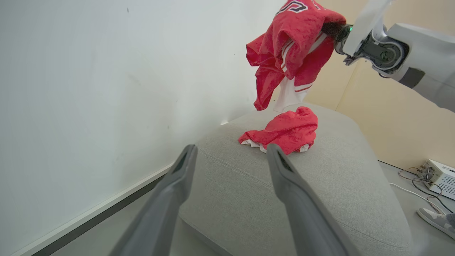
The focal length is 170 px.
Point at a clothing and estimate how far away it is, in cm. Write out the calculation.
Location: (288, 132)
Edge pixels: (253, 147), (317, 123)
Size in pixels = √((317 - 253)² + (147 - 123)²) = 68 px
True size ≈ 17.8 cm
Distance from the camera = focal length · true size / size in pixels = 170 · 17.8 / 68 = 44.5 cm
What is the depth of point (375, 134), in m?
1.38
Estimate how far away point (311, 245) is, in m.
0.06
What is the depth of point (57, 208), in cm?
40.6
